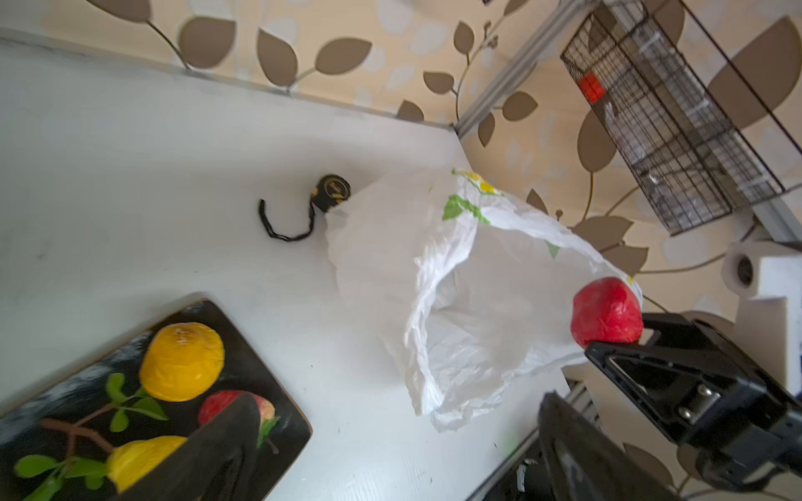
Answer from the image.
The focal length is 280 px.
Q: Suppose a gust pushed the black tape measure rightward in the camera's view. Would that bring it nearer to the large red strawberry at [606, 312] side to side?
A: Yes
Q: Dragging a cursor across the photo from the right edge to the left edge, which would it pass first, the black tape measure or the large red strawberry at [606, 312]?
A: The large red strawberry
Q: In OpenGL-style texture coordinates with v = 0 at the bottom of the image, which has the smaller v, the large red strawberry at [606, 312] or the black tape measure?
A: The large red strawberry
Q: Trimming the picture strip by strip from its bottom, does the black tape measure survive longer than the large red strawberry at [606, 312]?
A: Yes
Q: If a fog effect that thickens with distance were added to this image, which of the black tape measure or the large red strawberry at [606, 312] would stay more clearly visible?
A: The large red strawberry
